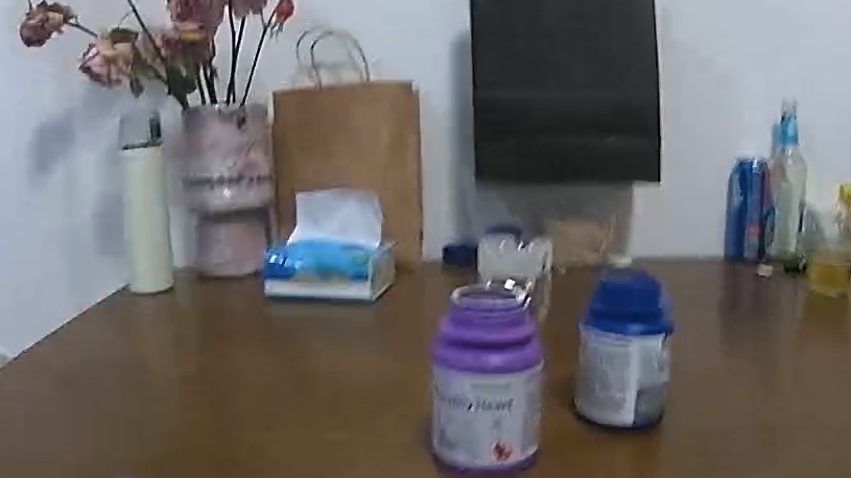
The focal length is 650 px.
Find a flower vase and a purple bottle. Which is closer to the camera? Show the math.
Flower vase: at (225, 149), depth: about 80.5 cm
Purple bottle: at (486, 357), depth: about 33.8 cm
Compare the depths: 33.8 < 80.5
Closer: purple bottle
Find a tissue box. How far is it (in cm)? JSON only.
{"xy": [346, 272], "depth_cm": 71.4}
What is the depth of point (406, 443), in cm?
40.0
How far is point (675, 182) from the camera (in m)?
0.969
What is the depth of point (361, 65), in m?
0.899
